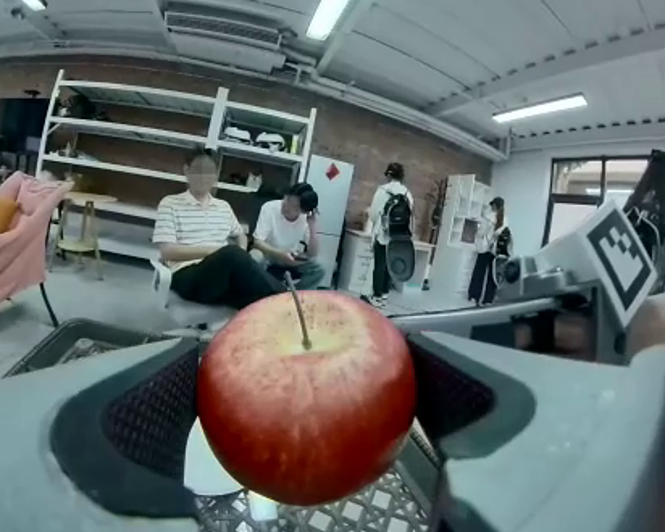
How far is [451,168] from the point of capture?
400.2cm

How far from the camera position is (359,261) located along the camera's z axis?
124.19 inches

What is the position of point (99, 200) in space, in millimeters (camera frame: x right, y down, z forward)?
(-2107, -508, 1577)

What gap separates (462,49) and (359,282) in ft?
10.020

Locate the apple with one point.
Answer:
(307, 395)

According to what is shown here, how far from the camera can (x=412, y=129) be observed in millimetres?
3538

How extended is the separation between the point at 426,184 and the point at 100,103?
510.1 cm

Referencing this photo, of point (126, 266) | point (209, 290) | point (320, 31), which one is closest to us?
point (209, 290)

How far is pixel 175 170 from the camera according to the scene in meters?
2.512

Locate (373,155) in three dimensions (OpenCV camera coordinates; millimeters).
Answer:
(652, -1650, 3421)

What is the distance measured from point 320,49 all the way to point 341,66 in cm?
46.2

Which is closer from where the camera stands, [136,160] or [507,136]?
[136,160]

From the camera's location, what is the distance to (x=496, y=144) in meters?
4.079

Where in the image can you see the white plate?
[207,465]

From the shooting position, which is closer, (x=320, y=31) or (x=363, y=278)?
(x=320, y=31)

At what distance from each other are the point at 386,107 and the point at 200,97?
2.466m

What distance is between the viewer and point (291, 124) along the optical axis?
2461 millimetres

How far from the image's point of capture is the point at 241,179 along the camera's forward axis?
2443 millimetres

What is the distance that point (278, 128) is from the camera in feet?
8.656
